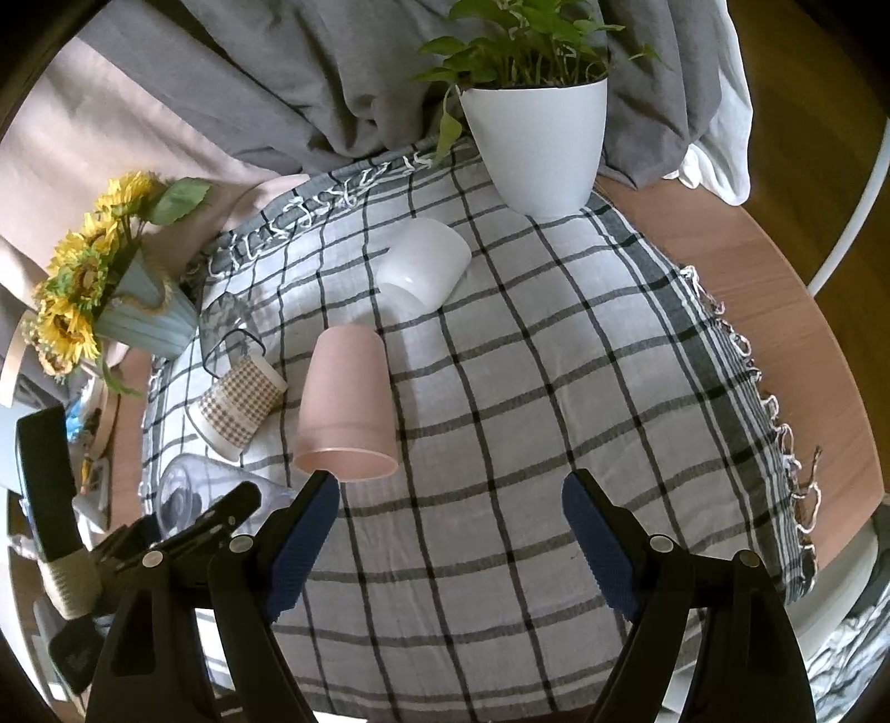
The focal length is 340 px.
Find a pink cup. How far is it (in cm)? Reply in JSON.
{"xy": [347, 415], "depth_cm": 20.9}
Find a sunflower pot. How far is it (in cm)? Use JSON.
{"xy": [162, 330], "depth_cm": 35.5}
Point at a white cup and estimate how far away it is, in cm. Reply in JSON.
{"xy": [428, 257], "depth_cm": 26.0}
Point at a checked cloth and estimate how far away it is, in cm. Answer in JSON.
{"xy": [452, 598], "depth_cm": 20.4}
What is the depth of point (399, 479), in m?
0.25
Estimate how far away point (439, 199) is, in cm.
37.4
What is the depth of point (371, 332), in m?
0.26
